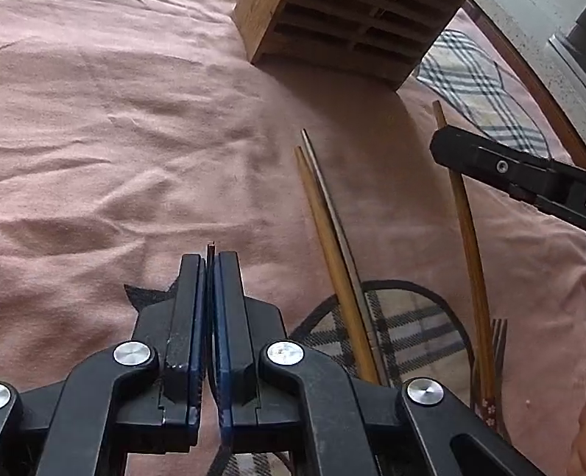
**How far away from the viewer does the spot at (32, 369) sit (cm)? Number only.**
13.3

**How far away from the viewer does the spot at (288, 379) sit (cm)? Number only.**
8.1

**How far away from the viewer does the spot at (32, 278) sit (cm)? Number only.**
14.6

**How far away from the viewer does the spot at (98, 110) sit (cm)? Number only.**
20.1

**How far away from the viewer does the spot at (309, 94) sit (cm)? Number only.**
29.2

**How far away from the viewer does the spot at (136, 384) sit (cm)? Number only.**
7.6

